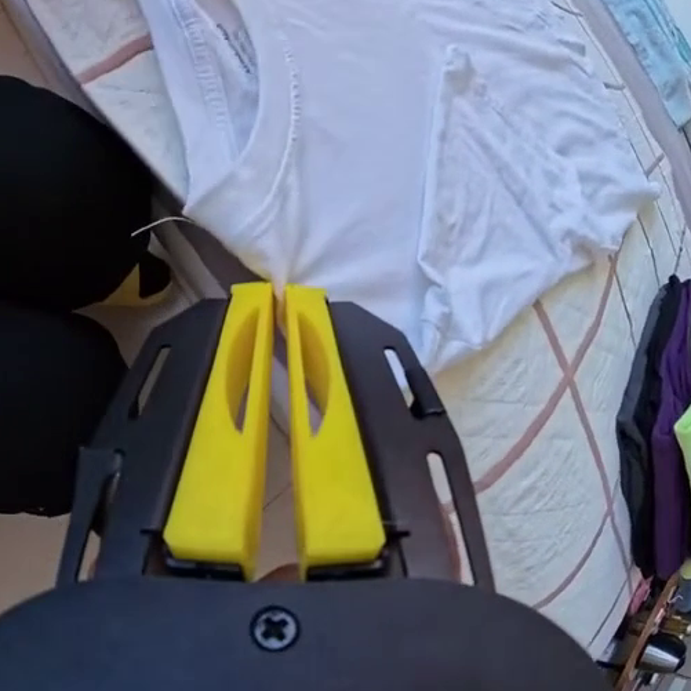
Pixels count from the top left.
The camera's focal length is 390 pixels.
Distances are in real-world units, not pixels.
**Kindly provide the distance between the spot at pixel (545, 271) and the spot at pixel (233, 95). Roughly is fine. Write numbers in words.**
ten inches

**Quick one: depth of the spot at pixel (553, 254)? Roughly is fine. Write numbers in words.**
eleven inches

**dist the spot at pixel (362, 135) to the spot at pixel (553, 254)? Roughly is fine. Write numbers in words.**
seven inches

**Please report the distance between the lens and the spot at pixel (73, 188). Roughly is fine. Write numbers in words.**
seven inches

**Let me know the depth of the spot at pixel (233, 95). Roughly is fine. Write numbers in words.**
seven inches

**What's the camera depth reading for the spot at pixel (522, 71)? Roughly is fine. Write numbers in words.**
thirteen inches

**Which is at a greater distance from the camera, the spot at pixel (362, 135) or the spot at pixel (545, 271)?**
the spot at pixel (545, 271)

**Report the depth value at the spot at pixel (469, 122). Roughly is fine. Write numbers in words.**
ten inches

